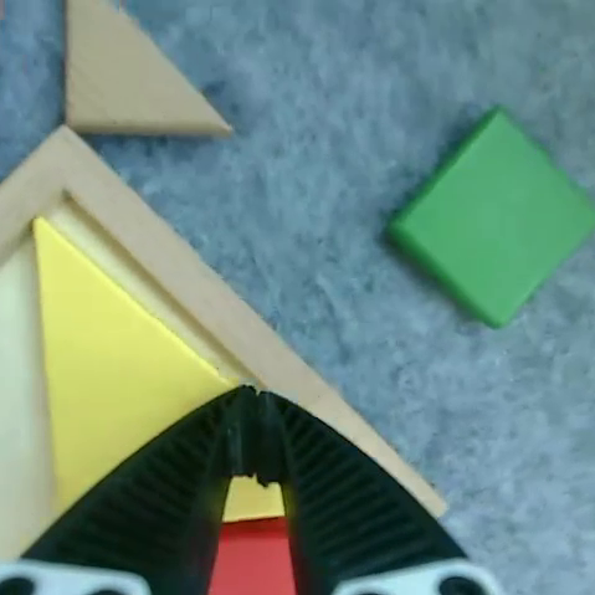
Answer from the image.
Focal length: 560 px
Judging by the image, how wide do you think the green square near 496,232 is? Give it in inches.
1.4

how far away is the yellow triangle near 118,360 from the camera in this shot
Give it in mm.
117

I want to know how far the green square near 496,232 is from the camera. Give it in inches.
4.9

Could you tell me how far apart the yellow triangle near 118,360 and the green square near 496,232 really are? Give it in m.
0.086

